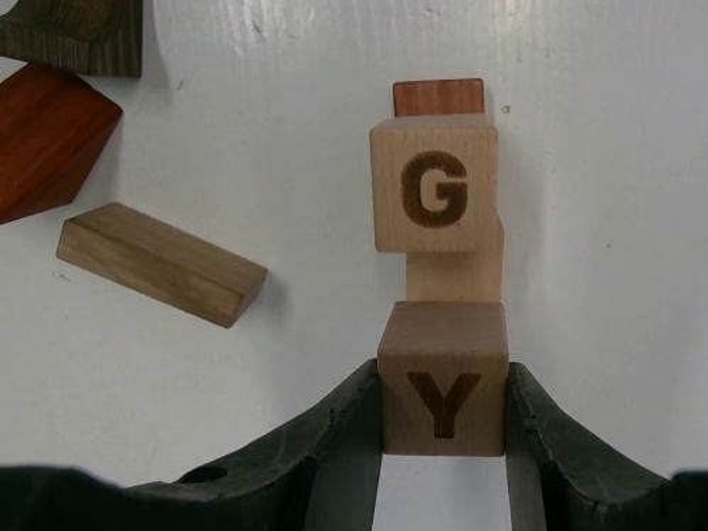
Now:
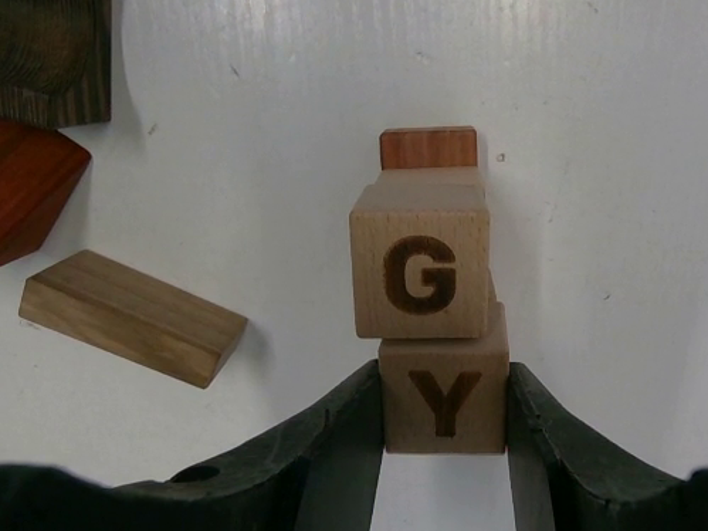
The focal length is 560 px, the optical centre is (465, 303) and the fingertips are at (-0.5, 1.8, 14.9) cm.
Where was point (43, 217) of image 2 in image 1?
[78, 167]
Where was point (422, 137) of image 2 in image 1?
[432, 85]
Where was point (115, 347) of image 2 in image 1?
[145, 287]
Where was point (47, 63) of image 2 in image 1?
[86, 18]
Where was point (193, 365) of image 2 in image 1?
[218, 305]
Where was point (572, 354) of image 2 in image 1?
[576, 305]
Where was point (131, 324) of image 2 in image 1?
[161, 265]
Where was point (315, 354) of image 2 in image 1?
[331, 305]
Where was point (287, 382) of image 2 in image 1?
[304, 333]
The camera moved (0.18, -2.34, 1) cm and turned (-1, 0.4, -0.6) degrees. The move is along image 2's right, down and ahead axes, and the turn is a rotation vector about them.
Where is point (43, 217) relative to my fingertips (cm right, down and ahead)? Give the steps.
Match in image 1: (78, 167)
Lens distortion: small
With the camera's turn undone = (78, 167) rotated by (1, -0.4, 0.6) degrees = (72, 152)
Disparity in y = 152 - 217 = -65 px
Pixels from centre = 152 - 303 = -151 px
Depth = (focal length * move down - pixels from centre * move ahead) / disparity = (560 * (-2.34) - (-151) * 1) / (-65) = (-1310.4 - (-151)) / (-65) = -1159.4 / (-65) = 17.8 cm
Right of the camera ~ -13.6 cm
Down from the camera ~ -2.8 cm
From the fingertips = (right, down, depth) - fingertips = (-13.6, -2.8, 17.8) - (-0.5, 1.8, 14.9) = (-13.1, -4.6, 2.9) cm
Between the fingers? no
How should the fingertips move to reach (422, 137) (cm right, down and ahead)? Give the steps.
Match in image 1: (432, 85)
Lens distortion: small
With the camera's turn undone = (432, 85) rotated by (1, -0.4, 0.6) degrees = (430, 73)
Disparity in y = 73 - 137 = -64 px
Pixels from centre = 73 - 303 = -230 px
Depth = (focal length * move down - pixels from centre * move ahead) / disparity = (560 * (-2.34) - (-230) * 1) / (-64) = (-1310.4 - (-230)) / (-64) = -1080.4 / (-64) = 16.9 cm
Right of the camera = (x - centre x) * depth / focal length = (422 - 465) * 16.9 / 560 = -1.3 cm
Down from the camera = (y - centre y) * depth / focal length = (137 - 303) * 16.9 / 560 = -5.0 cm
From the fingertips = (right, down, depth) - fingertips = (-1.3, -5.0, 16.9) - (-0.5, 1.8, 14.9) = (-0.8, -6.8, 2.0) cm
Between the fingers? no
